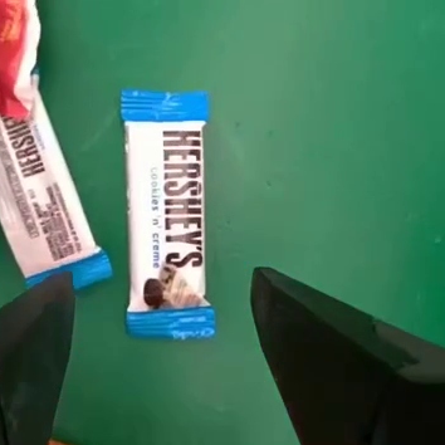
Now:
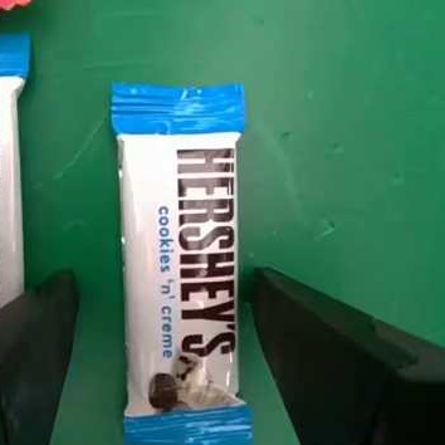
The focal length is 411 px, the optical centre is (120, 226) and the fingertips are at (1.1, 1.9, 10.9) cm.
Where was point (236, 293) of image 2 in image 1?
[203, 226]
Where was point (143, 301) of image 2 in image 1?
[140, 230]
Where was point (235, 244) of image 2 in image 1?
[202, 193]
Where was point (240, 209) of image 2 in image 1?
[206, 172]
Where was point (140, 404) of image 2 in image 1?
[138, 301]
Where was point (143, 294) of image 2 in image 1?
[140, 225]
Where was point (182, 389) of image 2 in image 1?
[166, 290]
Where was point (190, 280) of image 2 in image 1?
[171, 216]
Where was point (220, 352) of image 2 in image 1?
[191, 265]
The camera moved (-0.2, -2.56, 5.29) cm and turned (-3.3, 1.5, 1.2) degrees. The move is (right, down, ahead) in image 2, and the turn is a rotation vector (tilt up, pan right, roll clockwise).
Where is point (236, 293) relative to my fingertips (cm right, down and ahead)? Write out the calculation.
Same point in image 1: (203, 226)
Lens distortion: small
Without the rotation = (203, 226) rotated by (3.3, -1.5, -1.2) degrees = (192, 201)
Disparity in y = 201 − 293 = -92 px
Pixels from centre = 201 − 226 = -25 px
Depth = (focal length × move down − pixels from centre × move ahead) ÷ disparity = (411 × (-2.56) − (-25) × 5.29) ÷ (-92) = (-1052.16 − (-132.25)) ÷ (-92) = -919.91 ÷ (-92) = 10.0 cm
Right of the camera = (x − centre x) × depth ÷ focal length = (236 − 120) × 10.0 ÷ 411 = 2.8 cm
Down from the camera = (y − centre y) × depth ÷ focal length = (293 − 226) × 10.0 ÷ 411 = 1.6 cm
From the fingertips = (right, down, depth) − fingertips = (2.8, 1.6, 10.0) − (1.1, 1.9, 10.9) = (1.7, -0.3, -0.9) cm
Between the fingers? yes
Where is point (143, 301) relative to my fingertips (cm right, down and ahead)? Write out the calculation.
Same point in image 1: (140, 230)
Lens distortion: small
Without the rotation = (140, 230) rotated by (3.3, -1.5, -1.2) degrees = (129, 206)
Disparity in y = 206 − 301 = -95 px
Pixels from centre = 206 − 226 = -20 px
Depth = (focal length × move down − pixels from centre × move ahead) ÷ disparity = (411 × (-2.56) − (-20) × 5.29) ÷ (-95) = (-1052.16 − (-105.8)) ÷ (-95) = -946.36 ÷ (-95) = 10.0 cm
Right of the camera = (x − centre x) × depth ÷ focal length = (143 − 120) × 10.0 ÷ 411 = 0.6 cm
Down from the camera = (y − centre y) × depth ÷ focal length = (301 − 226) × 10.0 ÷ 411 = 1.8 cm
From the fingertips = (right, down, depth) − fingertips = (0.6, 1.8, 10.0) − (1.1, 1.9, 10.9) = (-0.5, -0.1, -0.9) cm
Between the fingers? yes
